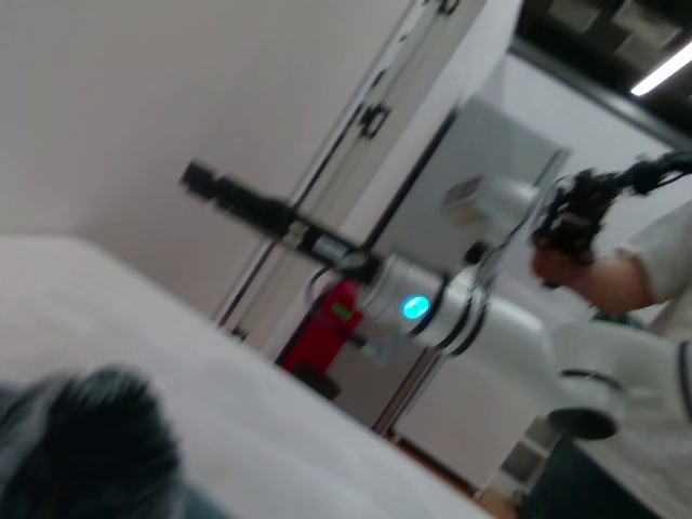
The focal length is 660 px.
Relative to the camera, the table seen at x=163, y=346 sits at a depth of 0.561m.
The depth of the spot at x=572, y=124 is 2.128m.
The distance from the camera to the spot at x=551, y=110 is 2.129m.
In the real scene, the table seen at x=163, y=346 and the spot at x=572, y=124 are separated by 1.877m, point to point.
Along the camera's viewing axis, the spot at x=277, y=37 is 0.752m out.
